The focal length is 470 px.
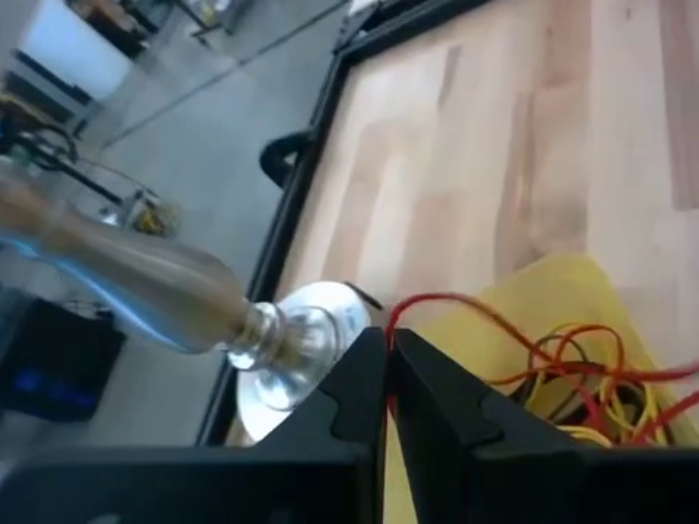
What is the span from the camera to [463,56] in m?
0.45

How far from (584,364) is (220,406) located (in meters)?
0.28

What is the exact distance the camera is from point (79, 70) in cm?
473.2

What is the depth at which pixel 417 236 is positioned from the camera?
371 millimetres

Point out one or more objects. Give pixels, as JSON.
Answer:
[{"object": "red rubber band", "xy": [436, 297]}]

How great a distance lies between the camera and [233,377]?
1.323 ft

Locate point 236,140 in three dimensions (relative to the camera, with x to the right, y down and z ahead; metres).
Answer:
(-0.681, -0.732, 2.839)

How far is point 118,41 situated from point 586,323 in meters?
5.69

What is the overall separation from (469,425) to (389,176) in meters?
0.38

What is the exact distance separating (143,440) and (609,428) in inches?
84.25

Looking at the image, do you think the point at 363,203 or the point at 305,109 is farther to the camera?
the point at 305,109

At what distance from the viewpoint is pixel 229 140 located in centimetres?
291.7

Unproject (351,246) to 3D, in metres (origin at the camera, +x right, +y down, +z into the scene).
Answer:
(0.002, -0.013, 0.413)

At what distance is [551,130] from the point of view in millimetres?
340

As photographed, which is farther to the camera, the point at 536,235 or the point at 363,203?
the point at 363,203

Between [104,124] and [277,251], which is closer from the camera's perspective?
[277,251]

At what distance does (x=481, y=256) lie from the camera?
0.32 metres

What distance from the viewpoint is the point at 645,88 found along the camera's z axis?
12.15 inches
